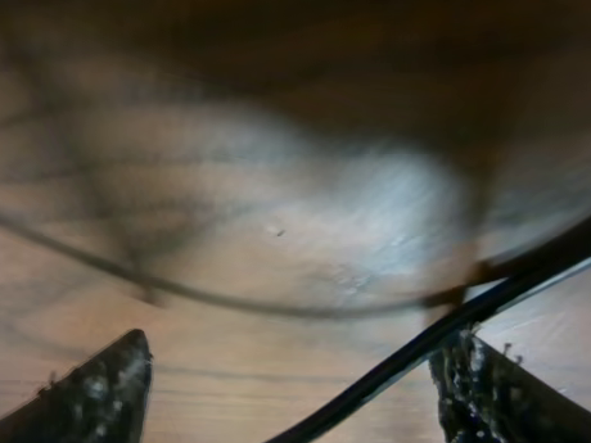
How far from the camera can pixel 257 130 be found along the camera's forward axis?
0.205 feet

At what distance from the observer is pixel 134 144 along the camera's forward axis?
0.220 feet

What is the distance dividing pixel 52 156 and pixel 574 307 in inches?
4.05

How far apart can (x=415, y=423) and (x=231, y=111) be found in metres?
0.12

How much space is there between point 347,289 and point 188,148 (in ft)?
0.15

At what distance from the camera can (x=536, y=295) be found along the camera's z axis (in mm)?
82

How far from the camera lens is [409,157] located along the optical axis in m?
0.06

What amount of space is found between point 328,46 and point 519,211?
0.134 feet

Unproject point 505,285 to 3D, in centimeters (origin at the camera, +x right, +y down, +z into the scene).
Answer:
(4.0, 1.2, 8.1)

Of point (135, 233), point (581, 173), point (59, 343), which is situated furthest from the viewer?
point (59, 343)

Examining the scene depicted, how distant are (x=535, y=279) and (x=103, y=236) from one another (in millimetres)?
85

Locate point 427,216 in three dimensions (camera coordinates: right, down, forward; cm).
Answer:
(2.2, -0.1, 7.1)

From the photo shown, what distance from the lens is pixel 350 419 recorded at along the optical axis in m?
0.14

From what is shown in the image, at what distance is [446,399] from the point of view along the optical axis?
80mm

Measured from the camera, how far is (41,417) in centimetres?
6.2

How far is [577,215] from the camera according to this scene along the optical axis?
0.219 feet

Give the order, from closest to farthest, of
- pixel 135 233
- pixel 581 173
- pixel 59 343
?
1. pixel 581 173
2. pixel 135 233
3. pixel 59 343

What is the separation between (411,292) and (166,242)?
5.1cm

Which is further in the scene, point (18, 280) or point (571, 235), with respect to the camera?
point (18, 280)

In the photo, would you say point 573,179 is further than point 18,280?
No

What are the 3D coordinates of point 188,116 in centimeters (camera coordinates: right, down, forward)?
(-1.6, -1.6, 6.2)

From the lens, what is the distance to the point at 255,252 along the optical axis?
8.4cm

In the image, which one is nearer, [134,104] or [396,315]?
[134,104]
